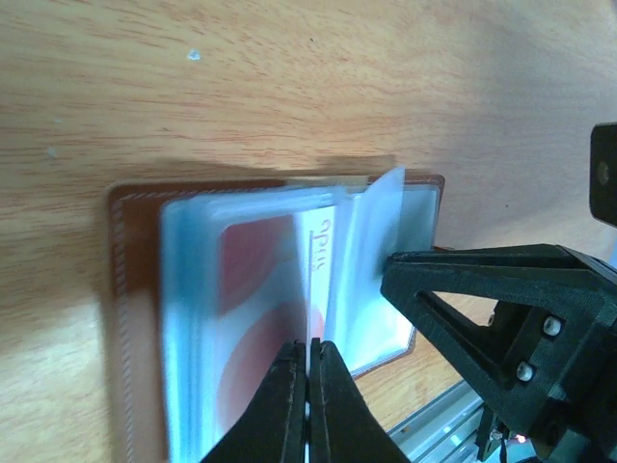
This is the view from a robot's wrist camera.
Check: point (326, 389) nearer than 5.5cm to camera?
No
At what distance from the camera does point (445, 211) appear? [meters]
The depth is 0.212m.
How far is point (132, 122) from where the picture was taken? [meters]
0.098m.
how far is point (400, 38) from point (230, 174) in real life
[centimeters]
Roughly 9.2cm in a straight line.
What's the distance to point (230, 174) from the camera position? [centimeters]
About 12.0cm from the camera.
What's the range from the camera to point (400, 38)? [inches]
Close to 6.0in.
